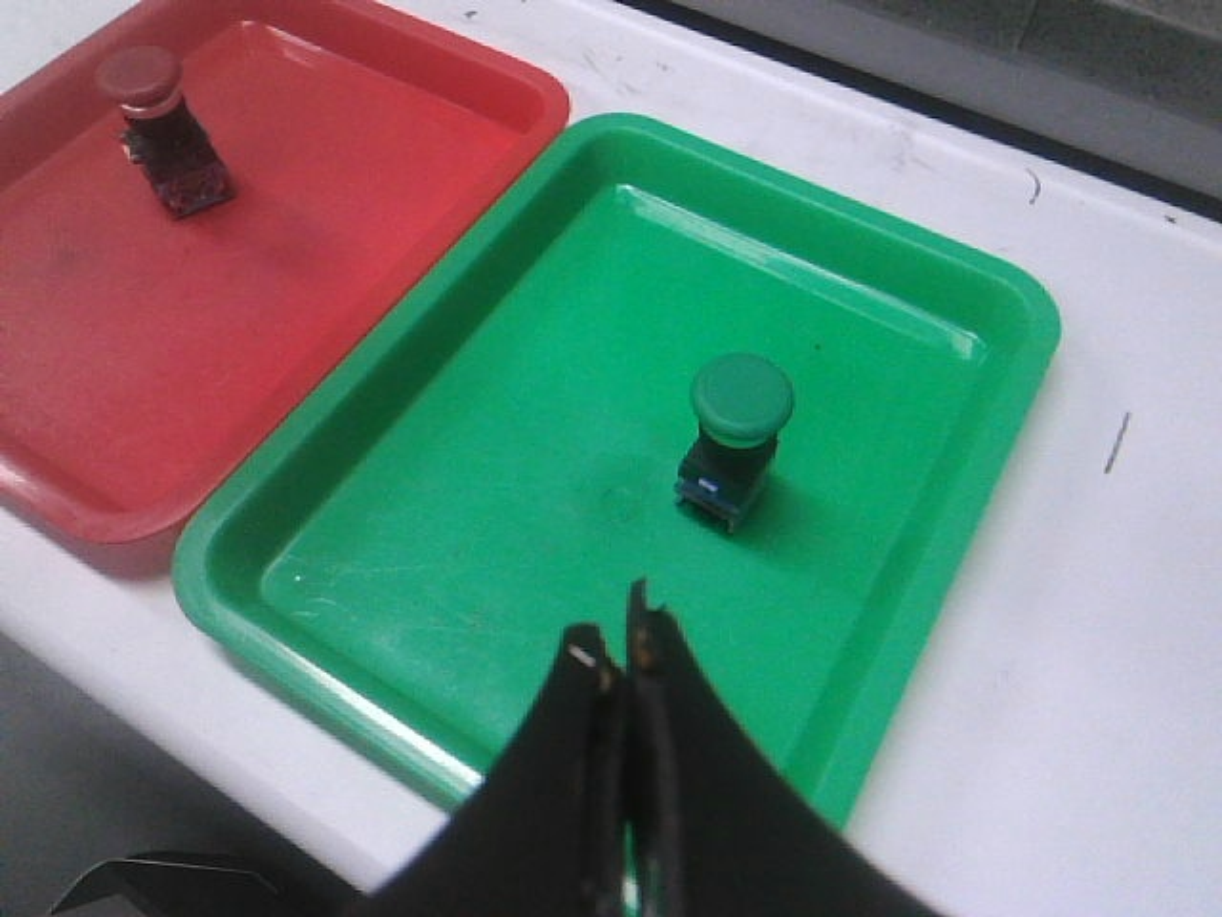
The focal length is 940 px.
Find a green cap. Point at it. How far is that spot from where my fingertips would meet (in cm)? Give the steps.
Where the fingertips would meet: pixel (629, 694), depth ≈ 11.7 cm
Green cap: pixel (739, 392), depth ≈ 34.4 cm
Forward = object depth - fingertip depth = 34.4 - 11.7 = 22.7 cm
Right of the fingertips ≈ 4.6 cm
Down from the fingertips ≈ -4.8 cm
Straight-line distance = sqrt(forward^2 + right^2 + down^2) = sqrt(22.7^2 + 4.6^2 + (-4.8)^2) = 23.7 cm
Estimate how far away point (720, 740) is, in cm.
8.4
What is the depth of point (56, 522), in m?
0.365
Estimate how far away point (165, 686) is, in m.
0.354
